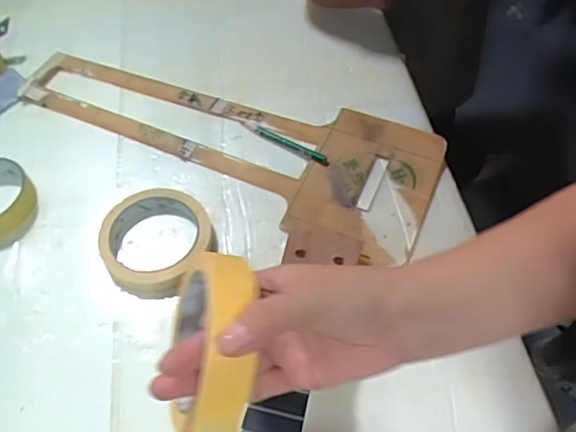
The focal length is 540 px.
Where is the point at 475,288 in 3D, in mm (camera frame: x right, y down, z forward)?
(102, 39, 292)

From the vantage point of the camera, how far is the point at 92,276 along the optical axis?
1.539 ft

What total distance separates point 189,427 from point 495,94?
138.9 centimetres

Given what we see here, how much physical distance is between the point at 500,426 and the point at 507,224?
0.163m

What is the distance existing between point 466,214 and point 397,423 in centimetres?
20.7

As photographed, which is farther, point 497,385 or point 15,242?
point 15,242

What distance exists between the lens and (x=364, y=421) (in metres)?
0.395

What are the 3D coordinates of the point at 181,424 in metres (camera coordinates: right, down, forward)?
(-0.058, 0.113, 0.290)

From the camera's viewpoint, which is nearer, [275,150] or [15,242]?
[15,242]

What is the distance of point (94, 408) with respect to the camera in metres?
0.406

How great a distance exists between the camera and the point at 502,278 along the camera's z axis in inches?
11.73

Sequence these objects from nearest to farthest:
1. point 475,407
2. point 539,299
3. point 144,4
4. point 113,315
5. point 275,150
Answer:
1. point 539,299
2. point 475,407
3. point 113,315
4. point 275,150
5. point 144,4

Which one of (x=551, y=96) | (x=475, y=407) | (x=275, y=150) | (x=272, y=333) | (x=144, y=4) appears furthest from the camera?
(x=551, y=96)

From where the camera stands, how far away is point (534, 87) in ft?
4.835

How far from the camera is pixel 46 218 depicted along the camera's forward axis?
19.99 inches

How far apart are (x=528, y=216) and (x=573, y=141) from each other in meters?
1.281

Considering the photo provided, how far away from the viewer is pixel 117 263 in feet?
1.516

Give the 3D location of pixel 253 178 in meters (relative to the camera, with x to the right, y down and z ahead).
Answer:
(-0.034, -0.037, 0.530)

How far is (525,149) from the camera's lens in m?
1.373

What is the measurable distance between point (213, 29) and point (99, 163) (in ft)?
0.710

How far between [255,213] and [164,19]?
303 millimetres

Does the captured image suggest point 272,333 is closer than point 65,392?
Yes

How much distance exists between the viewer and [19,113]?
1.922ft
